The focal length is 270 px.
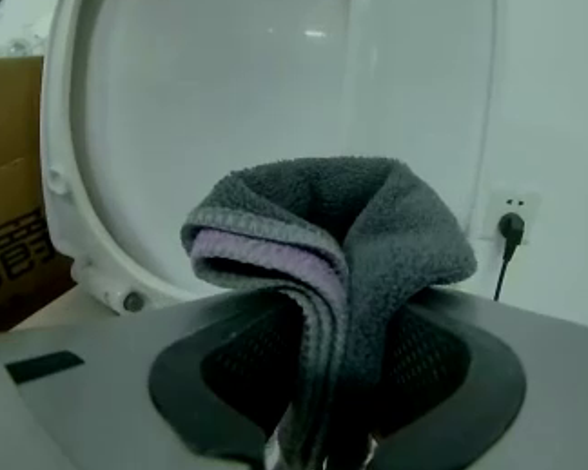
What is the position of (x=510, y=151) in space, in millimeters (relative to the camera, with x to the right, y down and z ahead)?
(117, -38, 115)

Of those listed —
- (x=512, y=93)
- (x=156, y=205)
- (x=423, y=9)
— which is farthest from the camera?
(x=156, y=205)

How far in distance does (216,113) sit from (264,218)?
100 millimetres

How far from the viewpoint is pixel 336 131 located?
0.407ft

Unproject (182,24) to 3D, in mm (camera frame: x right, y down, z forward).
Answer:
(-79, -126, 138)

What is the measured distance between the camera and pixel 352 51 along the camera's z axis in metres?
0.103

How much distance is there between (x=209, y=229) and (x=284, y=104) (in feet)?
0.266

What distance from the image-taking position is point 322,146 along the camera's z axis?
0.428 feet

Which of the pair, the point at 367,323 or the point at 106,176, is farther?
the point at 106,176

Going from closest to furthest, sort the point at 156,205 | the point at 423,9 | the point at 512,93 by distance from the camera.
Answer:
the point at 423,9 → the point at 512,93 → the point at 156,205

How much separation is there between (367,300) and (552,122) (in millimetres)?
142

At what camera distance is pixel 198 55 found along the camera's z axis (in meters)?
0.141

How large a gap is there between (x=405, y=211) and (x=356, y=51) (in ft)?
0.250

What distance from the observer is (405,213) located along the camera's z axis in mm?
92

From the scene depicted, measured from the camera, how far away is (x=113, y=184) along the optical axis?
0.218m

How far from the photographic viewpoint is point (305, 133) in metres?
0.132

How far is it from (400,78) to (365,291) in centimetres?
8.5

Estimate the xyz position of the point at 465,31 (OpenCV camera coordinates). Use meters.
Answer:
(0.069, -0.079, 0.075)

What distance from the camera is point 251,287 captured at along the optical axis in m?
0.095

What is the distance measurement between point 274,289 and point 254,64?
11.4cm

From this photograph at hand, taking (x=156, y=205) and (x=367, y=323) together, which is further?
(x=156, y=205)

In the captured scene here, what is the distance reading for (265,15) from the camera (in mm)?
115
